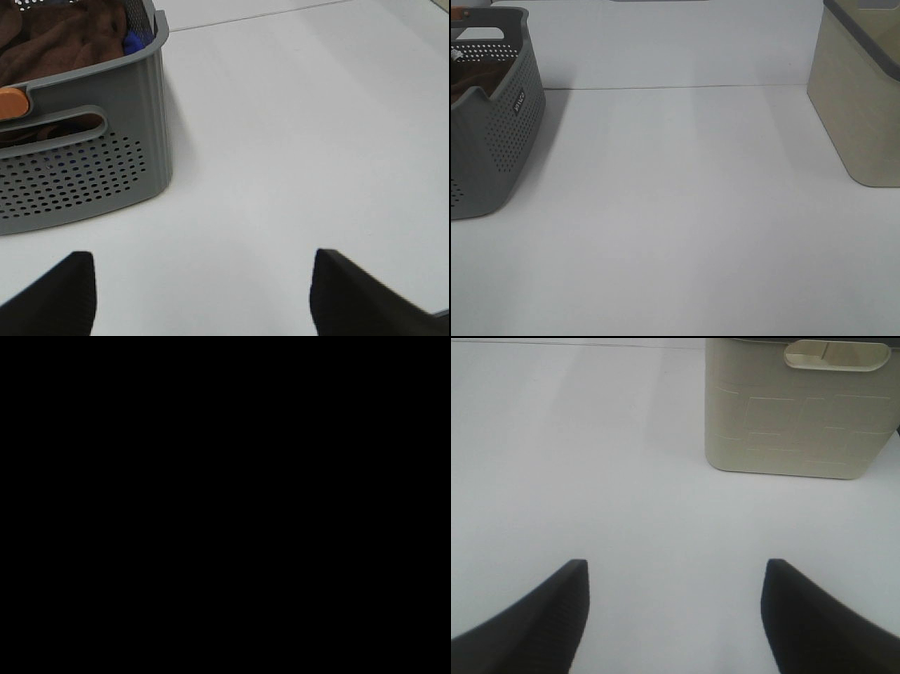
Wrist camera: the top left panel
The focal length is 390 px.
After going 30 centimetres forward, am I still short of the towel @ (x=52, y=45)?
Yes
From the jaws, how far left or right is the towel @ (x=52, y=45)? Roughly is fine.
That's 18 centimetres left.
